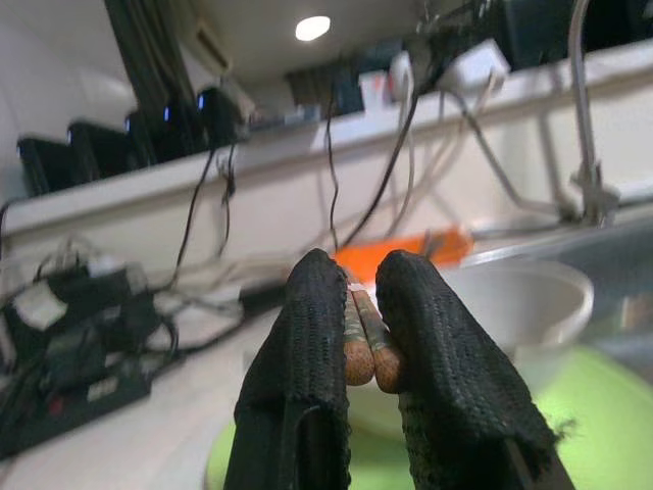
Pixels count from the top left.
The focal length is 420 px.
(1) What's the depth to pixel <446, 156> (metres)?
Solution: Around 0.651 m.
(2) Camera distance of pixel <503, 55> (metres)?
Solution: Around 0.731 m.
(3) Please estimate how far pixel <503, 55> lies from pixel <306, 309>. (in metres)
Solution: Around 0.809 m.
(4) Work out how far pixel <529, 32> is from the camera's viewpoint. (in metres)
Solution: Around 0.696 m.
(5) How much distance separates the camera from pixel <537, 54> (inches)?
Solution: Around 27.5 in.
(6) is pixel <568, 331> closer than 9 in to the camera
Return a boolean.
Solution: True
